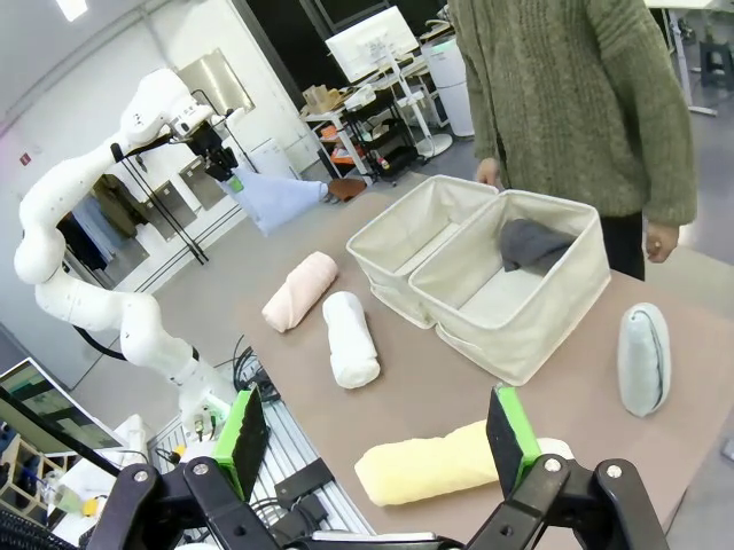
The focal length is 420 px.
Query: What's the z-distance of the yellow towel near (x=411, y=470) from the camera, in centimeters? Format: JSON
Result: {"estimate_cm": 51.2}
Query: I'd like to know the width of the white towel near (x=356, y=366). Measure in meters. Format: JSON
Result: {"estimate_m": 0.078}
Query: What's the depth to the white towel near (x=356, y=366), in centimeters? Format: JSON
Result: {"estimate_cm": 71.6}
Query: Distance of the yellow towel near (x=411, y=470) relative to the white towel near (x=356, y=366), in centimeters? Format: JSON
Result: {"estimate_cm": 24.2}
